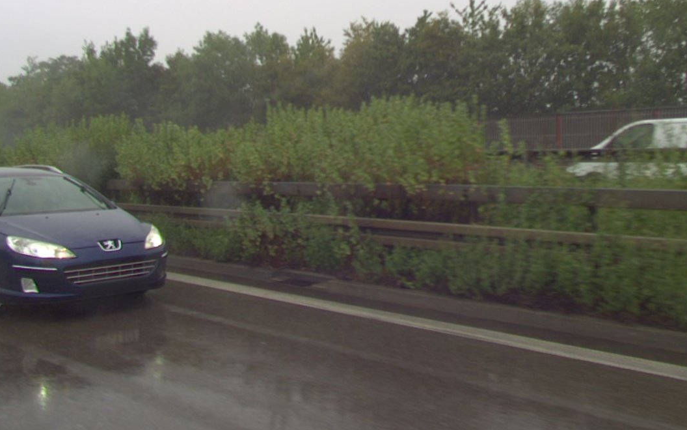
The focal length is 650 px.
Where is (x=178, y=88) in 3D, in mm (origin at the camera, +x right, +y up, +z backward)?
(-13519, 9978, -52401)

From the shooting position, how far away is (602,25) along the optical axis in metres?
30.3

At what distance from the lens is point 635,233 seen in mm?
6038

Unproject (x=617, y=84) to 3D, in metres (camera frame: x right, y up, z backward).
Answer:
(12.06, 5.59, -28.29)

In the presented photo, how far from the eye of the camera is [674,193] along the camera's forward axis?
19.6 ft

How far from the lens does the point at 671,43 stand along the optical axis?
29532mm

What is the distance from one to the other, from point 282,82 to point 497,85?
17.5m

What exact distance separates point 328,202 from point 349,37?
33032 mm

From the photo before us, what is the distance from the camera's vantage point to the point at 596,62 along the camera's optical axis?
29.6 metres

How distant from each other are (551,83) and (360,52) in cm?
1318

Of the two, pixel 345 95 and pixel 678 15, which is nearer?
pixel 678 15

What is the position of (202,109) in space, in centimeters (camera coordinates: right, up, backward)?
(-1009, 731, -4587)

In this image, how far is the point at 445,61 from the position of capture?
32786 millimetres

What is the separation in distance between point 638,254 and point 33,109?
71650 millimetres

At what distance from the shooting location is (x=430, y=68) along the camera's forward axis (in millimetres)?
33241

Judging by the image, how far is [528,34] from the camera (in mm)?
29622

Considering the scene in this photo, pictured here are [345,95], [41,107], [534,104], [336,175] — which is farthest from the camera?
[41,107]

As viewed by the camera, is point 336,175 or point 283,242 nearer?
point 336,175

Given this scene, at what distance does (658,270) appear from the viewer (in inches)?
224

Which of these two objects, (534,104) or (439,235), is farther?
(534,104)

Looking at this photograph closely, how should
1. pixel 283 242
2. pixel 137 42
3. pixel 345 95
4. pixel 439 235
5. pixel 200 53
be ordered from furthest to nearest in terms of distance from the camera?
1. pixel 137 42
2. pixel 200 53
3. pixel 345 95
4. pixel 283 242
5. pixel 439 235

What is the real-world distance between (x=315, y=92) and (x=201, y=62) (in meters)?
9.32

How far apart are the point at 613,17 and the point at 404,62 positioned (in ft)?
34.4
